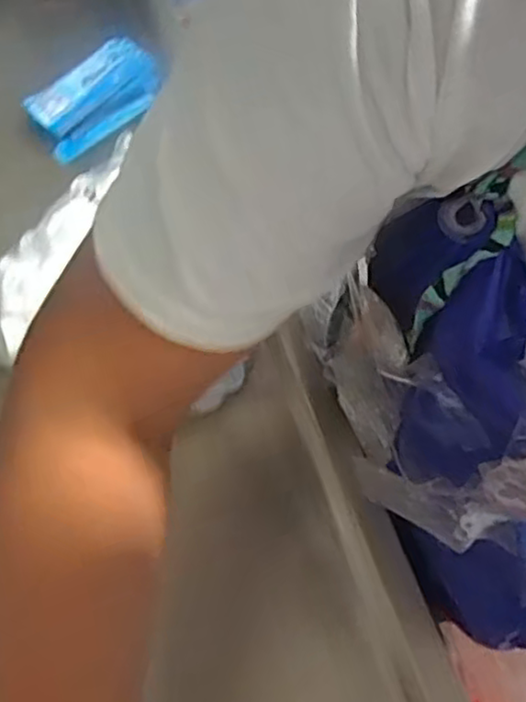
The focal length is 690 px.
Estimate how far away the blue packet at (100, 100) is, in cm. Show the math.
Opposite edges: (43, 133), (153, 56)
Real span ≈ 12.6 cm
Span in pixels = sqrt((153 - 43)^2 + (133 - 56)^2) = 134 px
Depth = focal length * real span / span in pixels = 690 * 12.6 / 134 = 64.9 cm
